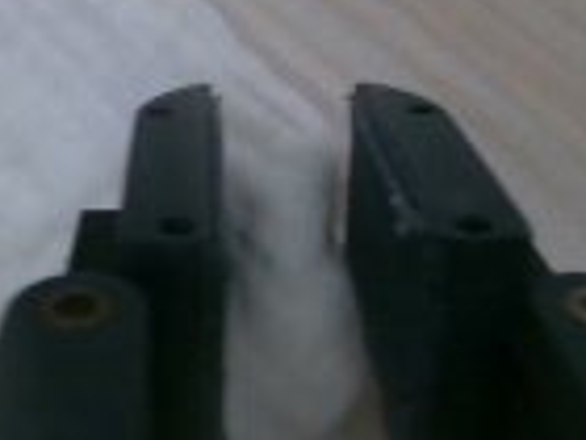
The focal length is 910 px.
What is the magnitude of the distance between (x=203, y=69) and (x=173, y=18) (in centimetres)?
1.1

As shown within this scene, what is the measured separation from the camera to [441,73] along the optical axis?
0.121 meters

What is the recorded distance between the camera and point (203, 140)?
84 millimetres

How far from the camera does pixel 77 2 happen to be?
0.361 feet

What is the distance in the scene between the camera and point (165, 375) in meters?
0.073

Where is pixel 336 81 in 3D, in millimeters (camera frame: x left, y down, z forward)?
(-6, -18, 121)

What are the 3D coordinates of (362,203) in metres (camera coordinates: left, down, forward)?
(-0.006, -0.002, 0.089)

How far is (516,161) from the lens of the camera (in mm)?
117

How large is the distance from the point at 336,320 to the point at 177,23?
0.147 feet

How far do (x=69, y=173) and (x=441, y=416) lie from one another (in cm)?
4.6

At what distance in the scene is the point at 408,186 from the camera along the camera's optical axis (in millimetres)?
79

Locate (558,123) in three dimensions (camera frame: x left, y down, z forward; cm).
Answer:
(-3.3, -1.2, 11.8)

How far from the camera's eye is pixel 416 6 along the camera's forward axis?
4.88 inches

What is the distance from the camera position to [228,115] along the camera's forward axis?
99 millimetres

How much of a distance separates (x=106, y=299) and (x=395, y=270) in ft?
0.084

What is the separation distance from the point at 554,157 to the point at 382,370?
46mm

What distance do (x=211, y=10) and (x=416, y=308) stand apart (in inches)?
2.42

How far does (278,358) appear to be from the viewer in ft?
0.297
